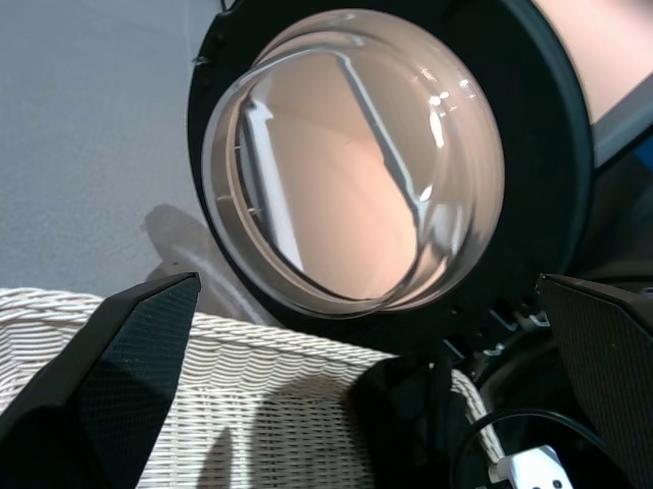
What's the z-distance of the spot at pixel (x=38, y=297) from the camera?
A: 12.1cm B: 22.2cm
B: 22.2cm
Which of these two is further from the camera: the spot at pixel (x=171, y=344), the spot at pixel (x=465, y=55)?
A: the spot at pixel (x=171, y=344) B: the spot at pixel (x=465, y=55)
B: the spot at pixel (x=465, y=55)
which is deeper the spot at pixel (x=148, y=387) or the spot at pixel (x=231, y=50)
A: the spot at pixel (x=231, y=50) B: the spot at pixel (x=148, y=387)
A: the spot at pixel (x=231, y=50)
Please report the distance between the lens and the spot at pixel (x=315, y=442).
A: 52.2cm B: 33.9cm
B: 33.9cm
